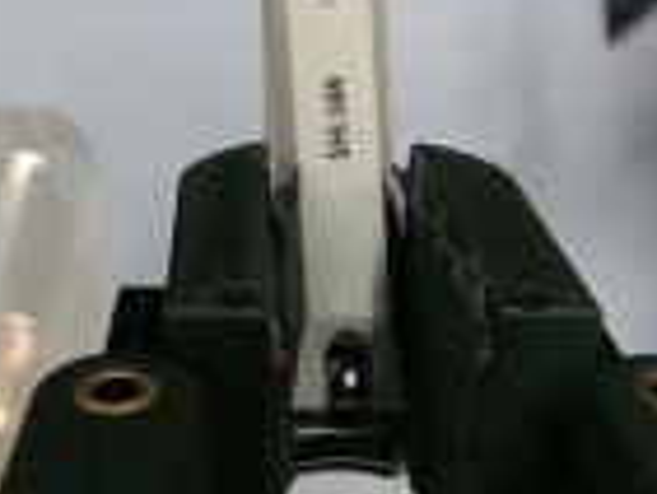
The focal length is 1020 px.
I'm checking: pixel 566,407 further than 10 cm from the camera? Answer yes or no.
No

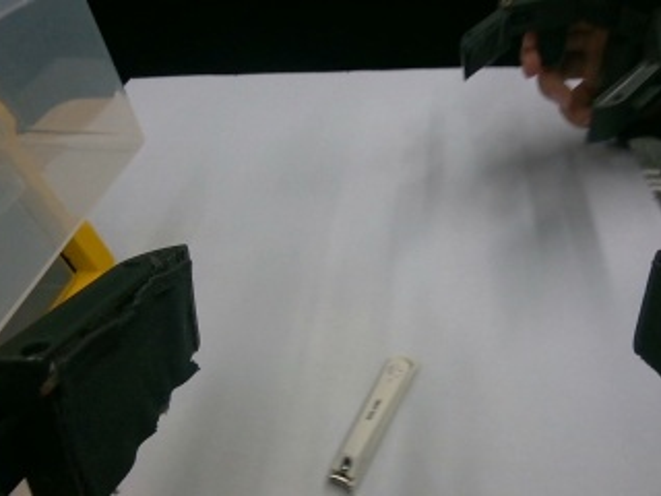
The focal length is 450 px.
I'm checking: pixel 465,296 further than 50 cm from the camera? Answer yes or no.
No

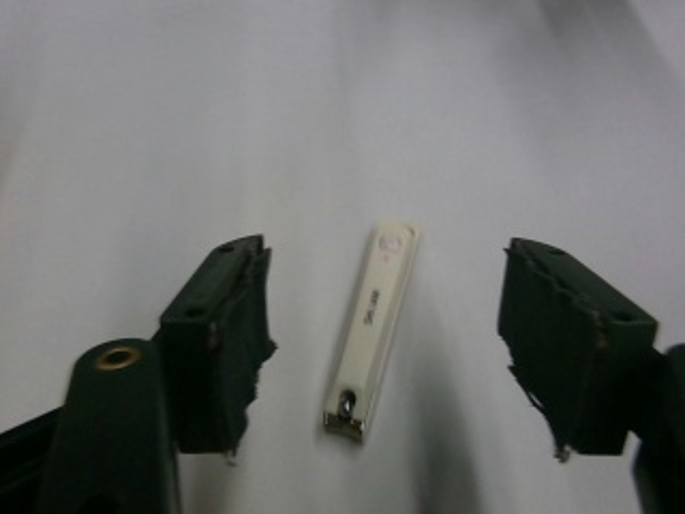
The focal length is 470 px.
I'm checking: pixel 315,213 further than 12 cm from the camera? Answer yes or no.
Yes

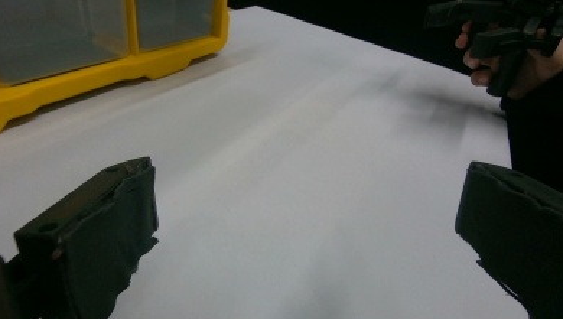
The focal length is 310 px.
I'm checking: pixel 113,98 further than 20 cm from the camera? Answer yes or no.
Yes

